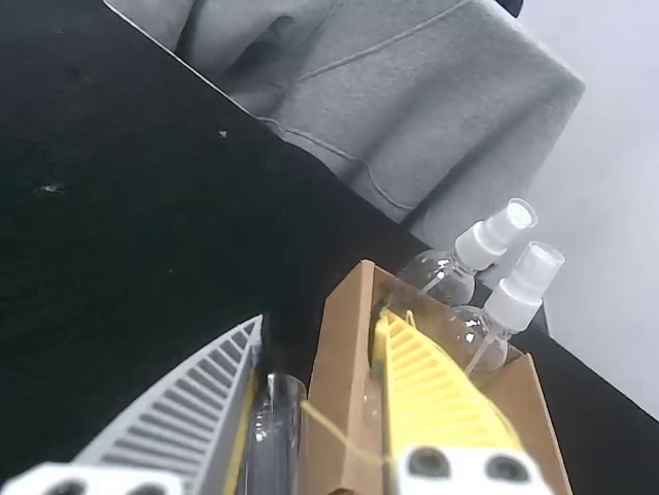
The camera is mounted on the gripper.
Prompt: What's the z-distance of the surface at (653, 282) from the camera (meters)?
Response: 0.996 metres.

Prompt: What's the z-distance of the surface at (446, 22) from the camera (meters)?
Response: 0.502 metres.

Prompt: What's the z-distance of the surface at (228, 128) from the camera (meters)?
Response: 0.410 metres.

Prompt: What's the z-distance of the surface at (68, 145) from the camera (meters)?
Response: 0.294 metres.

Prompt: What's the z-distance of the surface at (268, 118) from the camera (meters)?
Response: 0.629 metres.

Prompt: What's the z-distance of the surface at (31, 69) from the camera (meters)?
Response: 0.318 metres.

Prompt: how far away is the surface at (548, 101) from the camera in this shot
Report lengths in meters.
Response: 0.551 metres.

